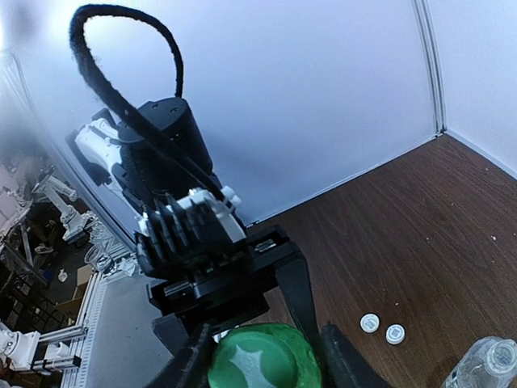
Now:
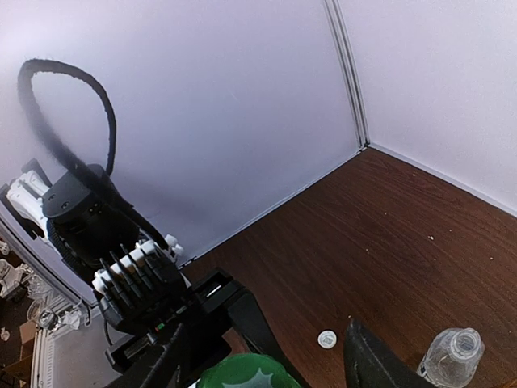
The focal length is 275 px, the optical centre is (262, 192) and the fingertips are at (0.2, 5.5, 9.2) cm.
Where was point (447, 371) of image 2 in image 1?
[478, 382]
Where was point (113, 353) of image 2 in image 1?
[153, 288]
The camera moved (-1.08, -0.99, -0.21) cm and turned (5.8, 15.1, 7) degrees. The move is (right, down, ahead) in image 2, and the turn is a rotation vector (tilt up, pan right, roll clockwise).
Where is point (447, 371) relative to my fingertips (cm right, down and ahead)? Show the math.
Same point in image 1: (478, 382)
Lens distortion: too large to triangulate
Depth ≈ 19.3 cm
Right of the camera ≈ 18.9 cm
Down from the camera ≈ 18.3 cm
Offset = (right, down, depth) − fingertips = (18.9, 18.3, 19.3) − (0.2, 5.5, 9.2) = (18.7, 12.8, 10.1) cm
If I closed now, would that point be between the fingertips? no
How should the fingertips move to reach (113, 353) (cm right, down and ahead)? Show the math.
Same point in image 1: (153, 288)
Lens distortion: too large to triangulate
Depth ≈ 13.0 cm
Right of the camera ≈ -9.1 cm
Down from the camera ≈ 9.8 cm
Offset = (right, down, depth) − fingertips = (-9.1, 9.8, 13.0) − (0.2, 5.5, 9.2) = (-9.3, 4.3, 3.8) cm
If I closed now, would that point be between the fingertips? no
